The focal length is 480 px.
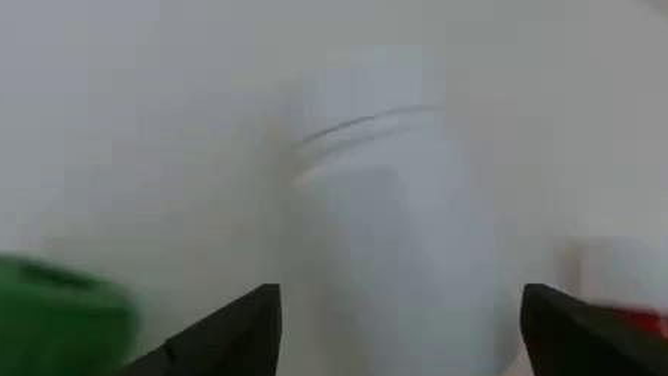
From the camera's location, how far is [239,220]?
139 millimetres

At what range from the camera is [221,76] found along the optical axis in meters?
0.14

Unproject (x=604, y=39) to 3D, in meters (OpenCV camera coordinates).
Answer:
(0.092, -0.050, 0.162)

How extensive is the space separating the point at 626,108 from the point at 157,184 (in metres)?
0.15

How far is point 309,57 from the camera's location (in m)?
0.15

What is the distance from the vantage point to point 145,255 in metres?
0.14

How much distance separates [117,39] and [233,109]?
0.04 meters

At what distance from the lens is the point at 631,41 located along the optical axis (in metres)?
0.16

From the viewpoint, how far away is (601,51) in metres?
0.16

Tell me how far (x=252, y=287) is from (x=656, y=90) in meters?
0.15

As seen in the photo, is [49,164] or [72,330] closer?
[72,330]

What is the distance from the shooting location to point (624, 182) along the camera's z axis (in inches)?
6.14

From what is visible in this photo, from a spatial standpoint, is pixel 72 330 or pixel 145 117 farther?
pixel 145 117

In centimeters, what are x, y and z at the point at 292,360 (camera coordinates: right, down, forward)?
(-1.2, 5.0, 13.6)

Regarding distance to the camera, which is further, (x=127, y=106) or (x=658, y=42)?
(x=658, y=42)

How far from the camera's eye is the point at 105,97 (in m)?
0.14

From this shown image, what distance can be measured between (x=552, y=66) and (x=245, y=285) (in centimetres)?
12.1
